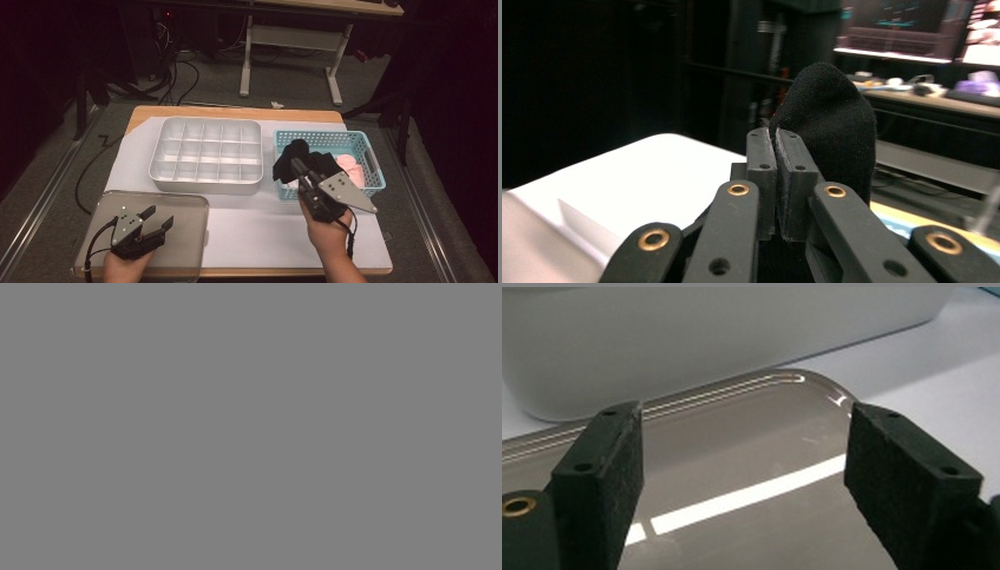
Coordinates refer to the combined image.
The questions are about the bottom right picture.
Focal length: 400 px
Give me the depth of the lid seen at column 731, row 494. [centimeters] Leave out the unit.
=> 17.6
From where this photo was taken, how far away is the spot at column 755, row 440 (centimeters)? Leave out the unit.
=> 19.9
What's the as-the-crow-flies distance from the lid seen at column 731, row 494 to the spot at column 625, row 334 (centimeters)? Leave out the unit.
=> 8.3
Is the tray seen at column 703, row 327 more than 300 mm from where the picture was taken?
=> no
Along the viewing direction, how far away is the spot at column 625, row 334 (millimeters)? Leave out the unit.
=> 168
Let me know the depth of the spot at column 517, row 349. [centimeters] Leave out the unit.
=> 15.4
